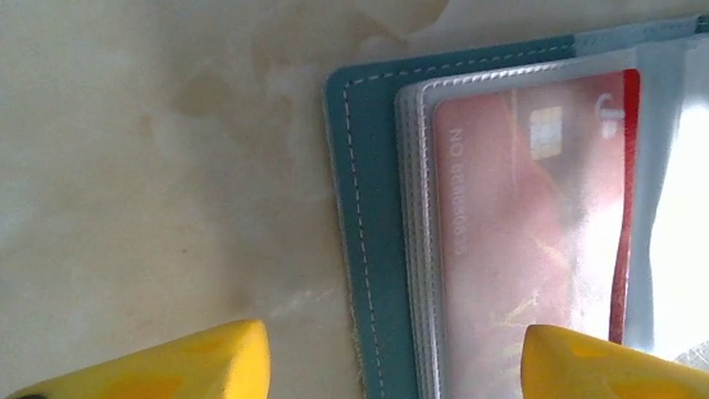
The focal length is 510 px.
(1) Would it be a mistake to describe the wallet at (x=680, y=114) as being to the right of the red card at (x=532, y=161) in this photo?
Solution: no
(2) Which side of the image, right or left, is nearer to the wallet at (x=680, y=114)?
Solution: right
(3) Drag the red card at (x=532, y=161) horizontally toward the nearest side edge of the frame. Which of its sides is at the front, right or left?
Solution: right
